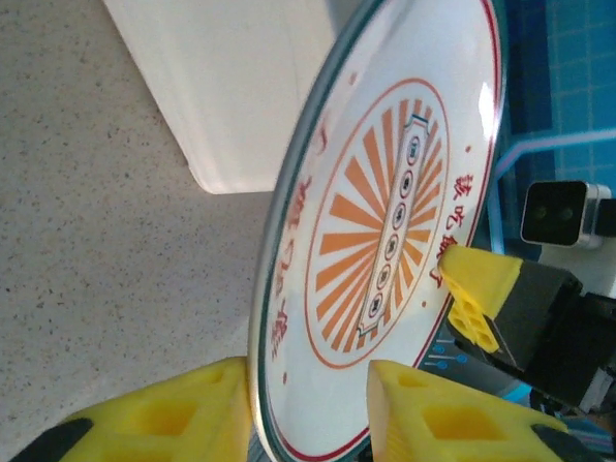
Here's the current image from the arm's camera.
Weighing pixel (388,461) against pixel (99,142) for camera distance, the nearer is pixel (388,461).
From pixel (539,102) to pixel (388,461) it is 61cm.
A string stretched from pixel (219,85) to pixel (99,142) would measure 10cm.
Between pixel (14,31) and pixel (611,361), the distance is 38cm.
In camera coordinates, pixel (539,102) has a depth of 56cm.
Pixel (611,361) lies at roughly 20cm from the camera.
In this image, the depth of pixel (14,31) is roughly 24cm.
